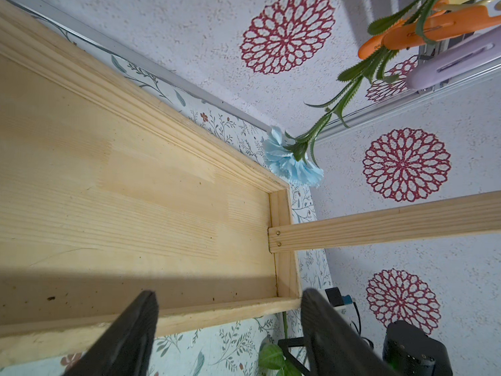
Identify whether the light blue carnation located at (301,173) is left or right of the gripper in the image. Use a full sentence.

The light blue carnation located at (301,173) is positioned to the gripper's right.

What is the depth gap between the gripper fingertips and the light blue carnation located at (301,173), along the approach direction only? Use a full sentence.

Only counting the approach direction, the light blue carnation located at (301,173) is forward of the fingertip plane by 6.0 in.

